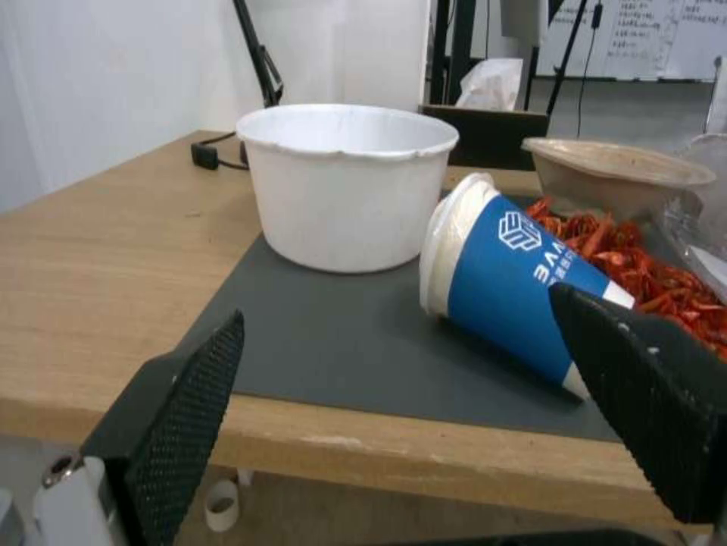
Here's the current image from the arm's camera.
Input: What's the difference between how far point <362, 500> is and how far point <198, 179> is from the camera? Give it in mm. Tell me briefly.
Output: Estimated 507mm.
Input: Please estimate how far point <149, 243> lies from point <663, 101>. Give it in mm. Tell me briefly.
Output: Around 3111mm.
Input: Is point <663, 101> set back farther from the camera than point <113, 445>? Answer yes or no.
Output: Yes.
